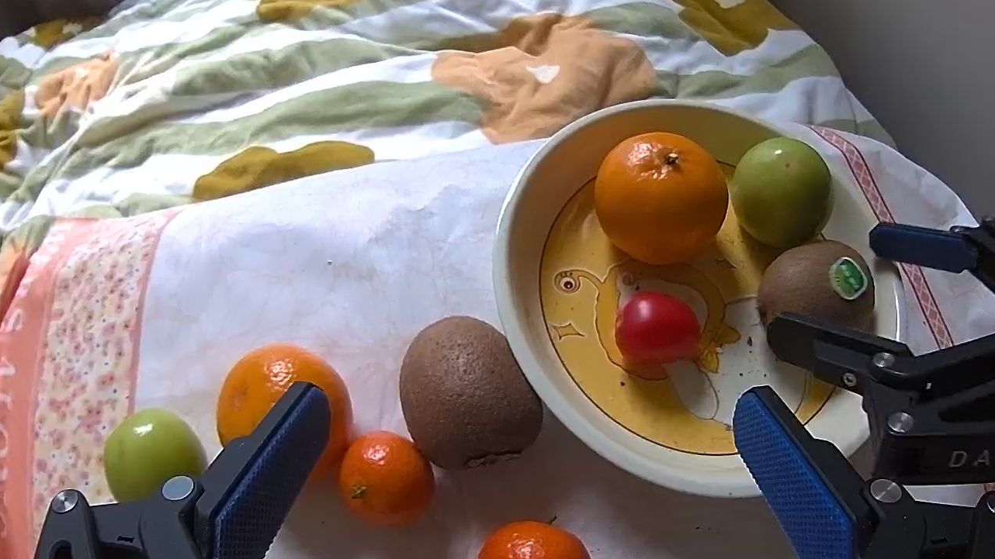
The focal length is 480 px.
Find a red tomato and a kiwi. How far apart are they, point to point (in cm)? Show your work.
Red tomato: pixel (654, 327), depth ≈ 18.0 cm
Kiwi: pixel (465, 394), depth ≈ 15.9 cm
Gap across the image ≈ 7.3 cm
Depth gap = 18.0 - 15.9 = 2.1 cm
Distance = √(gap across the image² + depth gap²) = √(7.3² + 2.1²) = 7.6 cm
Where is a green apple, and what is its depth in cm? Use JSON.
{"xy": [154, 446], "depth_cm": 13.3}
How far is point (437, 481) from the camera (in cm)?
17.4
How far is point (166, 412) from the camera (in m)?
0.151
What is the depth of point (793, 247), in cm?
20.9
